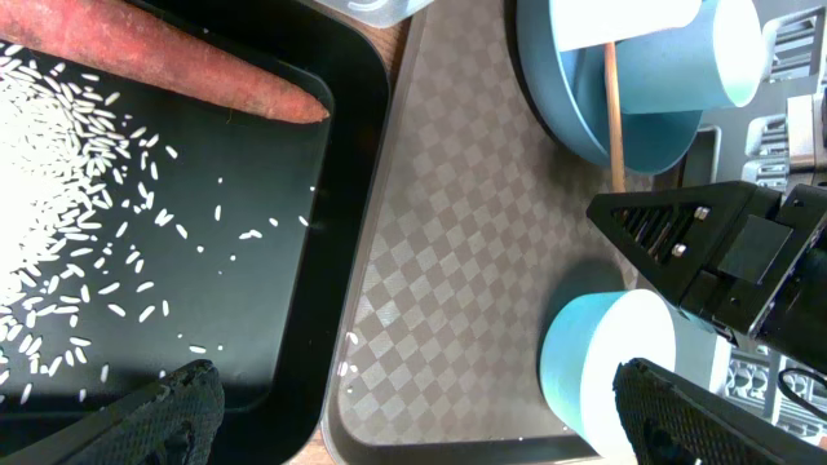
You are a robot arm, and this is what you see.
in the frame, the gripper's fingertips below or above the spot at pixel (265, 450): above
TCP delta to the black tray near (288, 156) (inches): left 2.4, up 0.7, forward 4.9
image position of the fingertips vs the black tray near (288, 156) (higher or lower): lower
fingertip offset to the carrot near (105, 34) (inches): left 4.1, up 2.8, forward 3.4
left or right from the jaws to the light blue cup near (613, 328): right
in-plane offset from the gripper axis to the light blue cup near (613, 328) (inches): right 5.1, down 4.1
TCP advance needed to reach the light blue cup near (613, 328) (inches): 5.9
